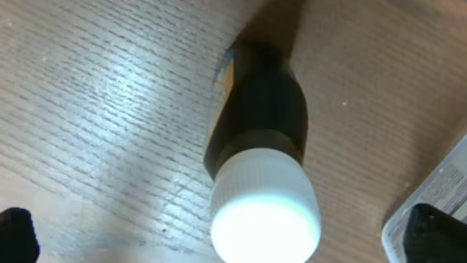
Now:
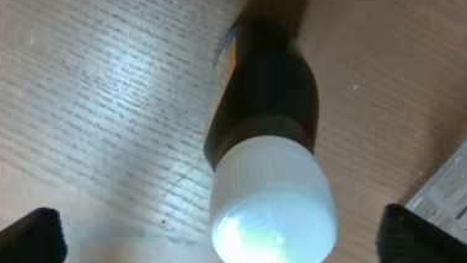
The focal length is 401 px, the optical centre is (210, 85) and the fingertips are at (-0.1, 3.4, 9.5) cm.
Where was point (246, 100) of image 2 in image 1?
[242, 115]
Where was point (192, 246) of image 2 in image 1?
[191, 254]
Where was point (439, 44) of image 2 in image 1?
[420, 65]
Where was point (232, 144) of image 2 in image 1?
[229, 156]
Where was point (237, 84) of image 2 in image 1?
[235, 101]
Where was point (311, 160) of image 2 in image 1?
[301, 171]
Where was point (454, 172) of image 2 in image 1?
[436, 183]
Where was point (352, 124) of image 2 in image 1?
[341, 138]
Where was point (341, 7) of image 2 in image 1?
[330, 31]
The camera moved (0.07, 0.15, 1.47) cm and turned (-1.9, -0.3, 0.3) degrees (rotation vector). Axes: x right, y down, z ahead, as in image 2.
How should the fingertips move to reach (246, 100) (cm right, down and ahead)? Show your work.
Match in image 1: (242, 115)
Lens distortion: small
With the camera's turn undone = (242, 115) rotated by (1.9, 0.3, -0.3) degrees = (244, 101)
Parallax in x = 244 - 246 = -2 px, too small to triangulate
Depth ≈ 11.9 cm
Right of the camera = (x - centre x) · depth / focal length = (246 - 210) · 11.9 / 401 = 1.1 cm
Down from the camera = (y - centre y) · depth / focal length = (100 - 85) · 11.9 / 401 = 0.4 cm
From the fingertips = (right, down, depth) - fingertips = (1.1, 0.4, 11.9) - (-0.1, 3.4, 9.5) = (1.2, -3.0, 2.4) cm
Is that point where the fingertips would close? no
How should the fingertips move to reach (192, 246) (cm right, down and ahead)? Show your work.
Match in image 1: (191, 254)
Lens distortion: small
With the camera's turn undone = (191, 254) rotated by (1.9, 0.3, -0.3) degrees = (194, 239)
Parallax in y = 239 - 246 = -7 px, too small to triangulate
Depth ≈ 23.8 cm
Right of the camera = (x - centre x) · depth / focal length = (192 - 210) · 23.8 / 401 = -1.1 cm
Down from the camera = (y - centre y) · depth / focal length = (246 - 85) · 23.8 / 401 = 9.6 cm
From the fingertips = (right, down, depth) - fingertips = (-1.1, 9.6, 23.8) - (-0.1, 3.4, 9.5) = (-1.0, 6.2, 14.3) cm
Is that point where the fingertips would close? no
